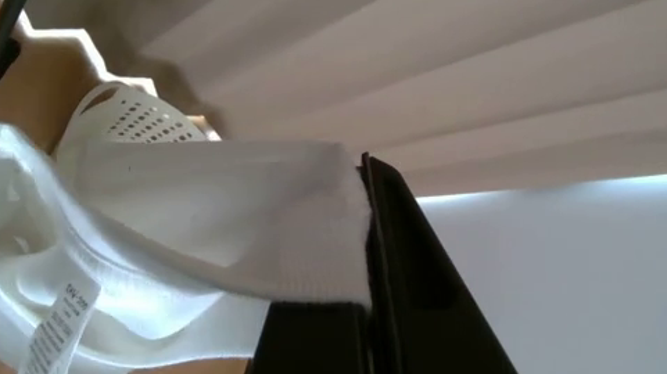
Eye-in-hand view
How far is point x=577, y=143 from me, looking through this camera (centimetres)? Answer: 93.4cm.
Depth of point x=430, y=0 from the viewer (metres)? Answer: 0.739m.
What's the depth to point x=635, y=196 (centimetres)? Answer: 94.6cm.
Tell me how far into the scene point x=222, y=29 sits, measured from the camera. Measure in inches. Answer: 38.5in.
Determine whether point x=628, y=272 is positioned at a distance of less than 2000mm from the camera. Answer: Yes.
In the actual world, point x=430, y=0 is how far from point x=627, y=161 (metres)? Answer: 0.533m.
